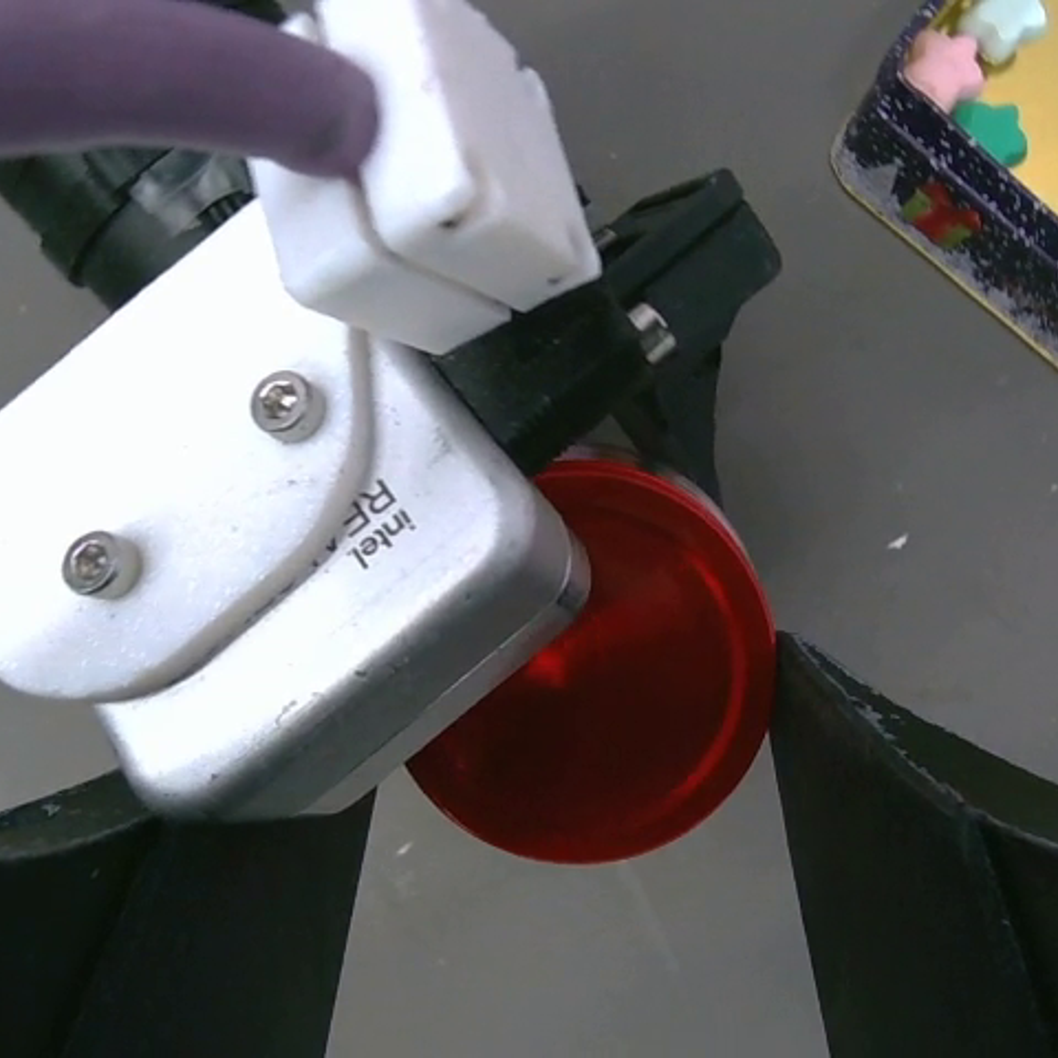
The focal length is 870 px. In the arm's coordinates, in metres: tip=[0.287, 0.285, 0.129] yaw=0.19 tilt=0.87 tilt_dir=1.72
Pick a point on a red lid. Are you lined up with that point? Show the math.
Red lid: pixel (627, 732)
Spot straight below the gripper: (577, 653)
Error right in the picture ≈ 0.008 m
Error up in the picture ≈ -0.011 m
Picture right, in the arm's axes = (cos(yaw), sin(yaw)) = (cos(0.19), sin(0.19)) = (0.982, 0.189)
Picture up, in the arm's axes = (-sin(yaw), cos(yaw)) = (-0.189, 0.982)
Move = error right × picture right + error up × picture up = 0.008 × (0.982, 0.189) + (-0.011) × (-0.189, 0.982) = (0.010, -0.009) m
Target = tip + move = (0.287, 0.285) + (0.010, -0.009) = (0.297, 0.276) m
Distance to move = √(0.010² + (-0.009)²) = 0.013 m
Lined up (within 0.02 m)? 0.013 < 0.02, so yes
